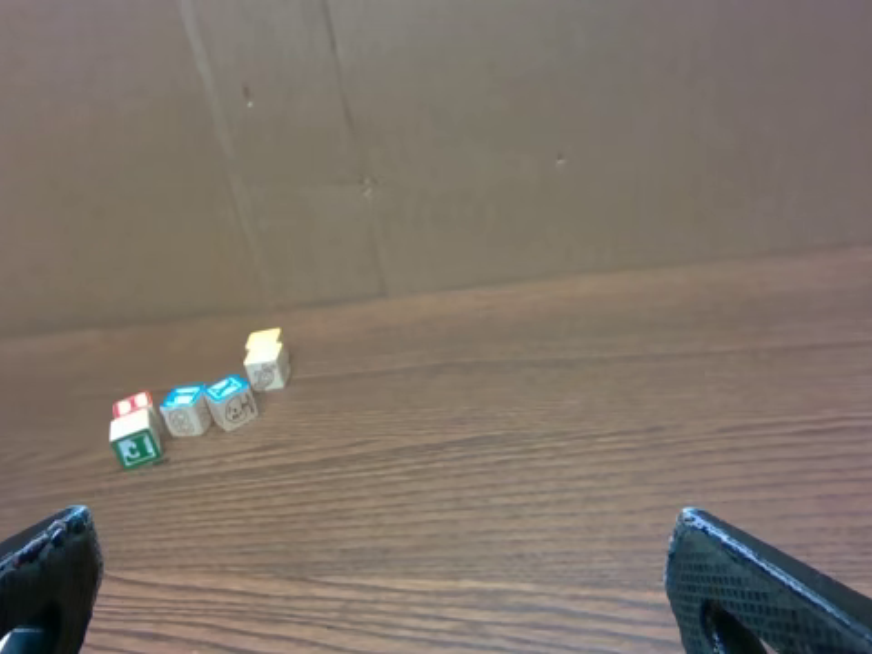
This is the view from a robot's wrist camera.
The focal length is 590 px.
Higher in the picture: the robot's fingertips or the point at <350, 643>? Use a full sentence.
In the picture, the robot's fingertips appear higher than the point at <350, 643>.
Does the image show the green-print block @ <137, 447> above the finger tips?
Yes.
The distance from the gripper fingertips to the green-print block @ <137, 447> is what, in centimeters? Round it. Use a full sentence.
Measured at the fingertips, my distance to the green-print block @ <137, 447> is 41 cm.
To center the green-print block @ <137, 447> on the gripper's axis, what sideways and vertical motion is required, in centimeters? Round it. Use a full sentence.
The in-plane displacement from the gripper axis to the green-print block @ <137, 447> amounts to 19 cm to the left and 20 cm down.
